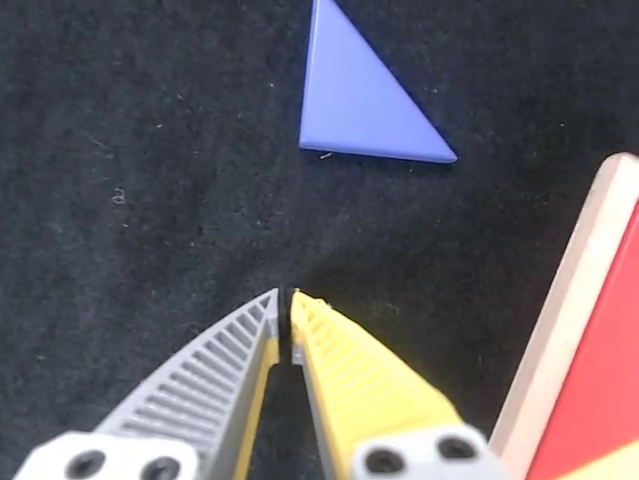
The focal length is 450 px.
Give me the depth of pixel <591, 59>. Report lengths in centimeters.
I'd estimate 15.1 cm.
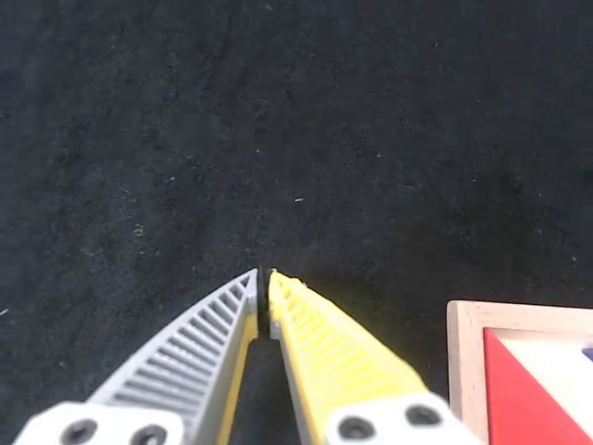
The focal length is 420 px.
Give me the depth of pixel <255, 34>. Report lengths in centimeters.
I'd estimate 19.7 cm.
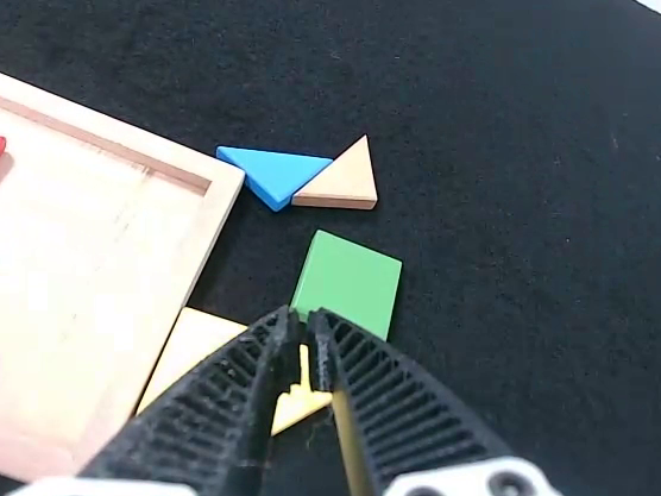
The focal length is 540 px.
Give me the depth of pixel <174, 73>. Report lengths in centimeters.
I'd estimate 22.0 cm.
